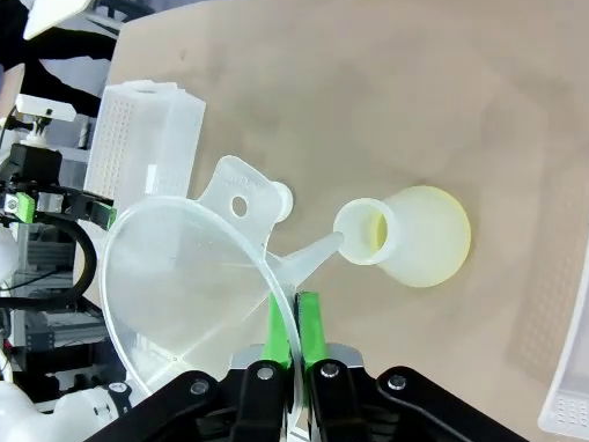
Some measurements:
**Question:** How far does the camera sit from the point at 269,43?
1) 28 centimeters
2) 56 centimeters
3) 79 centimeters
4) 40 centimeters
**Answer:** 2

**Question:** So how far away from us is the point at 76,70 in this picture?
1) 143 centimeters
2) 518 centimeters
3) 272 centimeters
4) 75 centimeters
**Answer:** 3

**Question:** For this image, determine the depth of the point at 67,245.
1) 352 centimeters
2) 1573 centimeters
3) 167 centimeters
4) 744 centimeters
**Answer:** 3

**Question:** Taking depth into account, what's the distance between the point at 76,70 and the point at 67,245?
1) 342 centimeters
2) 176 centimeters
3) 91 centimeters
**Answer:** 2

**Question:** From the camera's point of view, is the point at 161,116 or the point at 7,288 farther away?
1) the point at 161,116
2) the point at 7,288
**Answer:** 2

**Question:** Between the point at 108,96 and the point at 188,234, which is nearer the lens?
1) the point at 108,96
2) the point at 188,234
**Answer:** 2

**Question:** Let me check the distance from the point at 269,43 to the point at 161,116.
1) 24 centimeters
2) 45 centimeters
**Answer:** 1

